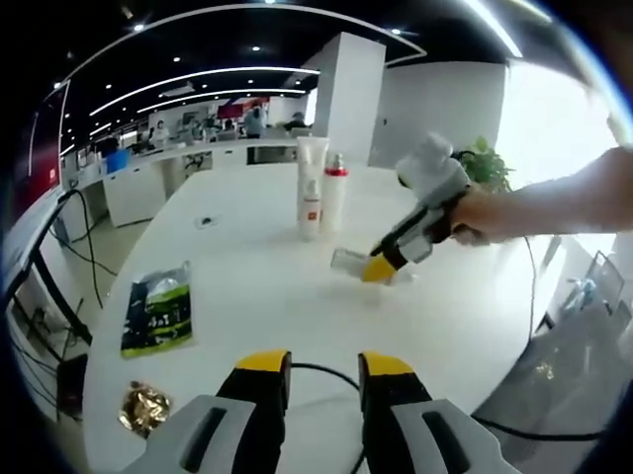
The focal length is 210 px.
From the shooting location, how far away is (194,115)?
11.408 feet

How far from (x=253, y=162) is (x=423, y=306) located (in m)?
3.347

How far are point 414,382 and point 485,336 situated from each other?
0.849 ft

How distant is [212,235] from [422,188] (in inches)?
14.80

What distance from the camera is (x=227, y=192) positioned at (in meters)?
0.588

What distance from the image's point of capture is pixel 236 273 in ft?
0.971

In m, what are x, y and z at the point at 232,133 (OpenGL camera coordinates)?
(-1.728, 2.303, -3.114)

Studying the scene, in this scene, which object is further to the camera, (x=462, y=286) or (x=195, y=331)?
(x=462, y=286)

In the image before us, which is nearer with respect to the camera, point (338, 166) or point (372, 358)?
point (372, 358)

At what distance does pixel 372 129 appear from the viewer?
2404 mm

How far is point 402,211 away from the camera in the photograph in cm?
58.2

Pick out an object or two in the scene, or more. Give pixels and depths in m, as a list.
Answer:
- red-collared pump bottle (334,192): 0.375 m
- tall white tube (311,188): 0.337 m
- white worktop (247,306): 0.248 m
- smaller bottle (311,212): 0.353 m

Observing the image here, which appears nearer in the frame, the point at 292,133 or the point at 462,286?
the point at 462,286

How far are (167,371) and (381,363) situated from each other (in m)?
0.217

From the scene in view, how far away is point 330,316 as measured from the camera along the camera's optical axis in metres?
0.252

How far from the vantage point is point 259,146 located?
6.764 ft

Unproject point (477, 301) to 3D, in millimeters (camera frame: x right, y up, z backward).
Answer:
(264, -77, -292)

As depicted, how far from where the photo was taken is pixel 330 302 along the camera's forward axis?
0.886 feet
